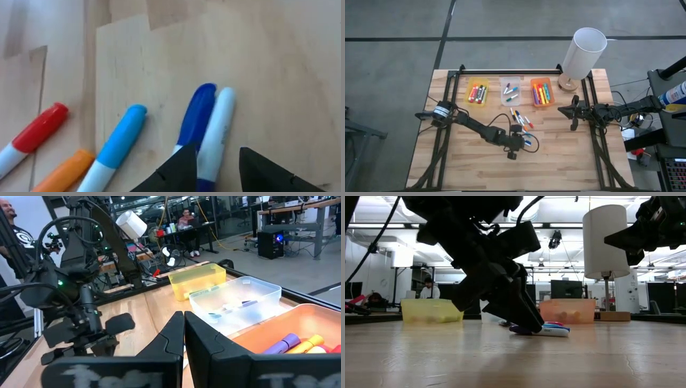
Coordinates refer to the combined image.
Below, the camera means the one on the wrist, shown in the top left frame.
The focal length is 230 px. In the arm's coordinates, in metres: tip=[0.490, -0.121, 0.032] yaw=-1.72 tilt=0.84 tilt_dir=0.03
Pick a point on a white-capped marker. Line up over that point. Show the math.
White-capped marker: pixel (217, 125)
Where the gripper would land: (218, 157)
Error right in the picture: about 0.001 m
Error up in the picture: about 0.016 m
Picture right, in the arm's axes = (cos(yaw), sin(yaw)) = (cos(-1.72), sin(-1.72)) = (-0.149, -0.989)
Picture up, in the arm's axes = (-sin(yaw), cos(yaw)) = (0.989, -0.149)
Move = error right * picture right + error up * picture up = 0.001 * (-0.149, -0.989) + 0.016 * (0.989, -0.149) = (0.016, -0.003) m
Goal = tip + move = (0.490, -0.121) + (0.016, -0.003) = (0.506, -0.124) m
Distance to move = sqrt(0.016^2 + (-0.003)^2) = 0.016 m
Lined up to begin with (within 0.02 m)? 0.016 < 0.02, so yes
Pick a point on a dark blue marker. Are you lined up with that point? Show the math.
Dark blue marker: pixel (197, 111)
Where the gripper would land: (218, 157)
Error right in the picture: about -0.010 m
Error up in the picture: about 0.026 m
Picture right, in the arm's axes = (cos(yaw), sin(yaw)) = (cos(-1.72), sin(-1.72)) = (-0.149, -0.989)
Picture up, in the arm's axes = (-sin(yaw), cos(yaw)) = (0.989, -0.149)
Move = error right * picture right + error up * picture up = -0.010 * (-0.149, -0.989) + 0.026 * (0.989, -0.149) = (0.027, 0.006) m
Goal = tip + move = (0.490, -0.121) + (0.027, 0.006) = (0.517, -0.115) m
Distance to move = sqrt(0.027^2 + 0.006^2) = 0.028 m
Lined up (within 0.02 m)? 0.028 >= 0.02, so no
